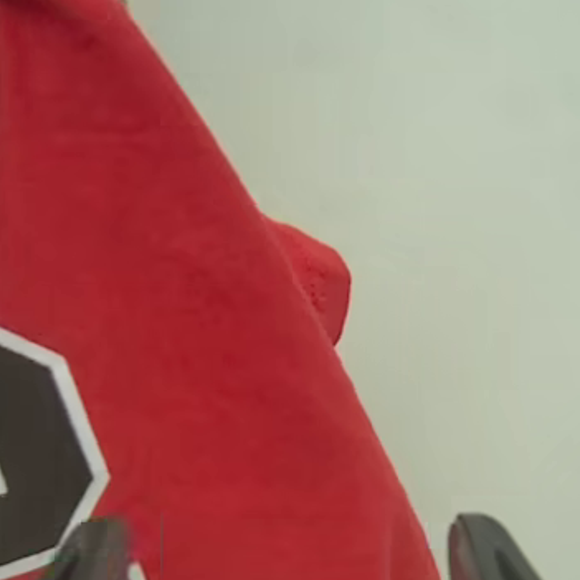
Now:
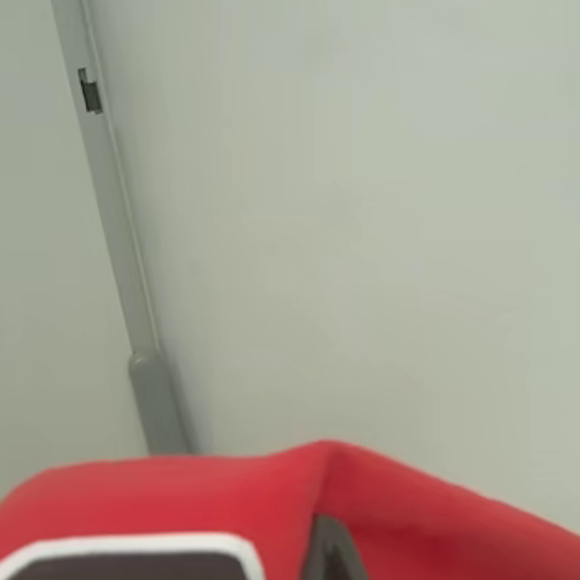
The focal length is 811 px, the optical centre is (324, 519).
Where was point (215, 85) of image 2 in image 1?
hidden
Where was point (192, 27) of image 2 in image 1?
hidden
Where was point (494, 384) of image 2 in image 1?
[452, 443]
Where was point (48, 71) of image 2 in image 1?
hidden
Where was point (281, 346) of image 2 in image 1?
hidden
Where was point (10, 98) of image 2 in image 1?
hidden
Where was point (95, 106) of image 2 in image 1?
hidden
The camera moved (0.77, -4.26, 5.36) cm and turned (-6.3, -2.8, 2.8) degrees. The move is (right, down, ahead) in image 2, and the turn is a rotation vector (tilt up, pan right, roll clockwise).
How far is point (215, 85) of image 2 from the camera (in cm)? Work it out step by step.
Match in image 1: hidden, so can't triangulate
Depth ≈ 68.6 cm
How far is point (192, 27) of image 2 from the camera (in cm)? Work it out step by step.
Match in image 1: hidden, so can't triangulate
Depth ≈ 67.2 cm
